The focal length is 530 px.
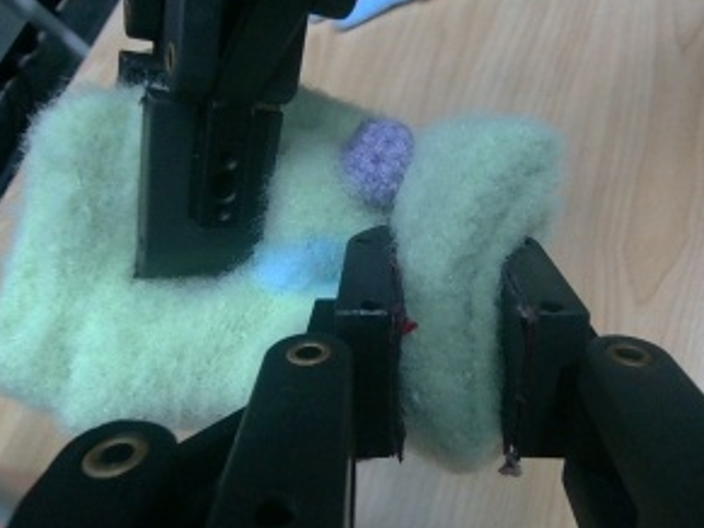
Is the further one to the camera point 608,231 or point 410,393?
point 608,231

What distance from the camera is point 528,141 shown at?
0.087 metres

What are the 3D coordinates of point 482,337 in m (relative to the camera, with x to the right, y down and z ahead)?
(0.022, 0.012, 0.085)

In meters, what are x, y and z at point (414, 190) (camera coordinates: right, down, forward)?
(0.012, -0.013, 0.094)

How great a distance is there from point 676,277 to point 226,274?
0.587 ft

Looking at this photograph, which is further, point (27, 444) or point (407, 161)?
point (27, 444)

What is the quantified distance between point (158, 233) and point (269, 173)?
0.024 metres

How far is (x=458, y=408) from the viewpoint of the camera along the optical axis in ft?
0.277

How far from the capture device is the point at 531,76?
0.266m

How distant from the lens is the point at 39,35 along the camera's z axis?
1.541 metres

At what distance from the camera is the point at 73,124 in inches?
3.82

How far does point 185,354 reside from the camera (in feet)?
0.330

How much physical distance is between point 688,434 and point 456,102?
251 millimetres

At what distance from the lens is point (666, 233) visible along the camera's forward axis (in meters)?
0.206

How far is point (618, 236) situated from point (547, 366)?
0.553 feet

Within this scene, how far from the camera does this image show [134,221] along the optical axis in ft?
0.351

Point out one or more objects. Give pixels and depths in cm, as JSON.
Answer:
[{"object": "purple knob", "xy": [381, 165], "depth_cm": 9.8}]

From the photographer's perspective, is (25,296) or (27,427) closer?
(25,296)
